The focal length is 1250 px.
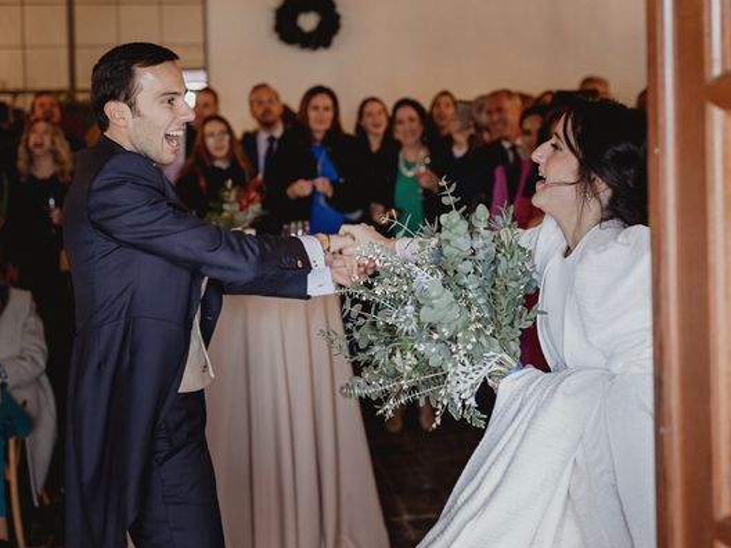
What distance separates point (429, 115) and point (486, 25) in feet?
7.91

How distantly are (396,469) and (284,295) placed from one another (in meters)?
3.05

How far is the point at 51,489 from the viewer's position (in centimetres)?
588

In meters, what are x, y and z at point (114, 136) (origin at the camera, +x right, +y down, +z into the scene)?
(-0.60, -0.33, 2.99)

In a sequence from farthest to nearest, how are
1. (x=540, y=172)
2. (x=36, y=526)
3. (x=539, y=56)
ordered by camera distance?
(x=539, y=56) > (x=36, y=526) > (x=540, y=172)

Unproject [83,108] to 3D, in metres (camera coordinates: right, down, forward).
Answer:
(-2.28, -1.34, 10.20)

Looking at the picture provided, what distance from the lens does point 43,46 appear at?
10.3 metres

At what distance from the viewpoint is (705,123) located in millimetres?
1427

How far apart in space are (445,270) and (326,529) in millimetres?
1895

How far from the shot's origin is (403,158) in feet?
23.9

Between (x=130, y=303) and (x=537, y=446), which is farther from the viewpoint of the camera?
(x=130, y=303)

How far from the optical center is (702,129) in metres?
1.43

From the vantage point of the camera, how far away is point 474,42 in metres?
10.4

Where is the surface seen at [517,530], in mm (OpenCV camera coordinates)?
(278, 471, 2286)

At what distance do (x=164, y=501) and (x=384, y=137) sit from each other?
15.5ft

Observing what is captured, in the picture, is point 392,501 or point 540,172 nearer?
point 540,172

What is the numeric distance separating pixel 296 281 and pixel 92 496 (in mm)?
711

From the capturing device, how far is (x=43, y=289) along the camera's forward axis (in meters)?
6.45

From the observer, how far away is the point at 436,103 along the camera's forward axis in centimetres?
811

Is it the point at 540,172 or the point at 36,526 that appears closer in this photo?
the point at 540,172

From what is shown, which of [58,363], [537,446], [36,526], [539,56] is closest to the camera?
[537,446]

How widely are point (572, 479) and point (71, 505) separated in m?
1.21

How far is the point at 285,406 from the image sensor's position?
4138 millimetres
